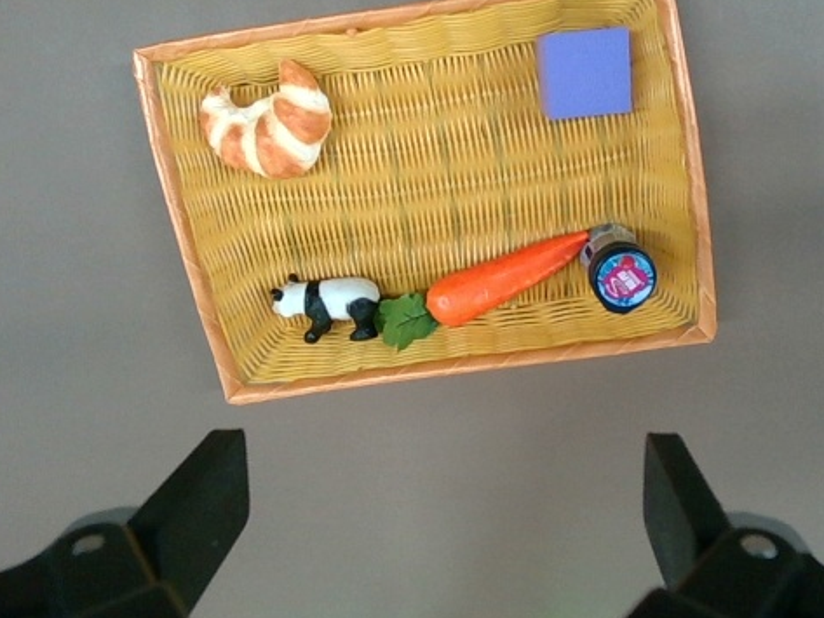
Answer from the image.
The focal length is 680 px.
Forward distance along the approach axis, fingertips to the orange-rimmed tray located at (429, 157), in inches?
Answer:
15.9
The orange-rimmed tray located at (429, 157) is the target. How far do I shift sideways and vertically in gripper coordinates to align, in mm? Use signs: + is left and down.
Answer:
[+39, -77]
